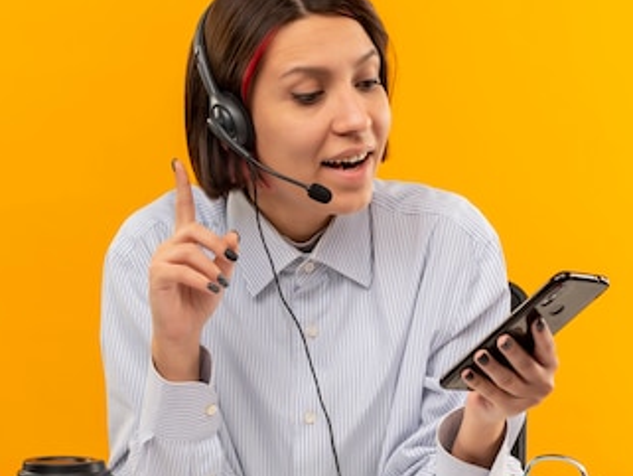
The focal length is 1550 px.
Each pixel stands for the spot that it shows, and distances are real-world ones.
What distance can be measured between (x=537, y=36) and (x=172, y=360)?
1.70 m

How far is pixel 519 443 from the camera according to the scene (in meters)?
2.20

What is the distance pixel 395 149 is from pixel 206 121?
1135 millimetres

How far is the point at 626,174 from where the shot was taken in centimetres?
347

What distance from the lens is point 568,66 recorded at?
11.4ft

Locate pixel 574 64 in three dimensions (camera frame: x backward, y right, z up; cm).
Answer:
(-347, 57, 38)

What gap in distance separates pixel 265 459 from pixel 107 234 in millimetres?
1265

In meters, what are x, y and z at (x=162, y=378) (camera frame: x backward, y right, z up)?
(-2.04, -0.20, -0.19)

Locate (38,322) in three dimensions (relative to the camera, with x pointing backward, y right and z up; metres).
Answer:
(-3.40, -0.61, -0.19)

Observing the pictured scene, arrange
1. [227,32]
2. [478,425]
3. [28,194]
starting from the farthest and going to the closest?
1. [28,194]
2. [227,32]
3. [478,425]

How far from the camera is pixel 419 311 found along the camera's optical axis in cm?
227

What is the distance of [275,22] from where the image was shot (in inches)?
87.9

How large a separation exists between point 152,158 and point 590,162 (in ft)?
3.18

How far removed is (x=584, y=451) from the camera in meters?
3.46

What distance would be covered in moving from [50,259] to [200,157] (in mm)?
1110

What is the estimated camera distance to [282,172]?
2229 mm

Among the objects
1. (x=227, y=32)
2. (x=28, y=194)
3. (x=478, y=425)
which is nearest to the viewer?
(x=478, y=425)

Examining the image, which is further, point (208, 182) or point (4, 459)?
point (4, 459)

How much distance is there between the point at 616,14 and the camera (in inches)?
137

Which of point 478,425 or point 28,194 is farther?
point 28,194

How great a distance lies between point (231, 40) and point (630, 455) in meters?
1.64

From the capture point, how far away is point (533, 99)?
3.47 metres
